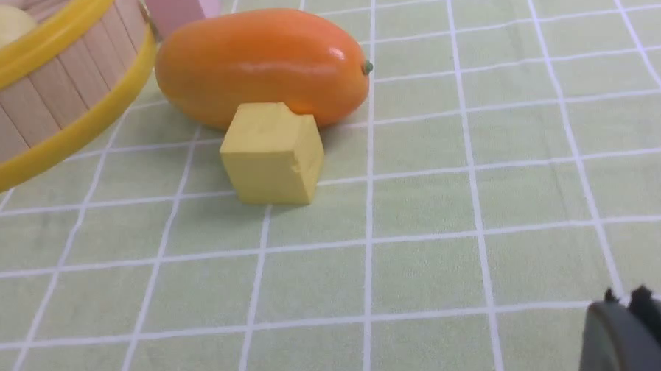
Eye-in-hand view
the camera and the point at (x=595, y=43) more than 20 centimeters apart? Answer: yes
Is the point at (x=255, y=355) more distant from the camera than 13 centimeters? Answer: yes
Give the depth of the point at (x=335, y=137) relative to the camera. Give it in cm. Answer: ~34 centimeters
